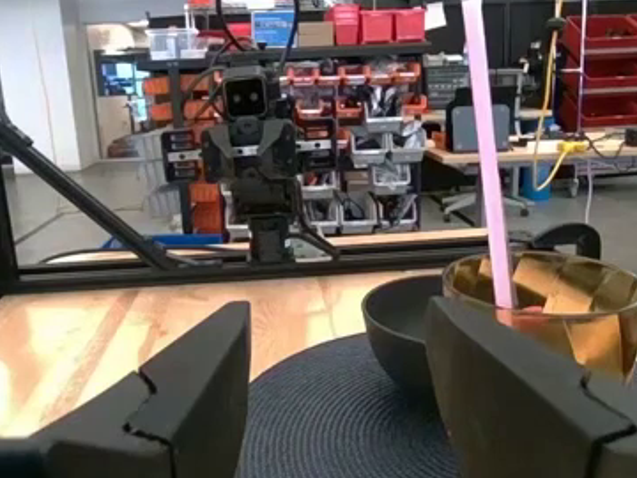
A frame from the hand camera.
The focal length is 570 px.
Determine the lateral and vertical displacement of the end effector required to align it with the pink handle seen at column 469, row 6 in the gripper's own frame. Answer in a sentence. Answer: The planar move that aligns the end effector with the pink handle seen at column 469, row 6 is 5.9 cm to the right and 5.6 cm up.
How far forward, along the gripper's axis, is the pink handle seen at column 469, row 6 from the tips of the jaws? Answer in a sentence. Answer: Counting only the direction the gripper points, the pink handle seen at column 469, row 6 is ahead of the jaw tips by 12.8 cm.
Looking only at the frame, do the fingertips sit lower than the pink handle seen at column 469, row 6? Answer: Yes.
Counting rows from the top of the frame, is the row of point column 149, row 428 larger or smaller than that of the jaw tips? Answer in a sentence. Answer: The row number is larger for point column 149, row 428.
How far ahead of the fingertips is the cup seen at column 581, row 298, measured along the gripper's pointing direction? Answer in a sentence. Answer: The along-axis distance from the fingertips to the cup seen at column 581, row 298 works out to 16.4 cm.
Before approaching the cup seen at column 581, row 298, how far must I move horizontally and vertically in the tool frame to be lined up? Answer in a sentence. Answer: In the gripper's own frame, pointing the fingers straight at the cup seen at column 581, row 298 calls for a shift of 14.4 cm to the right and 8.4 cm down.
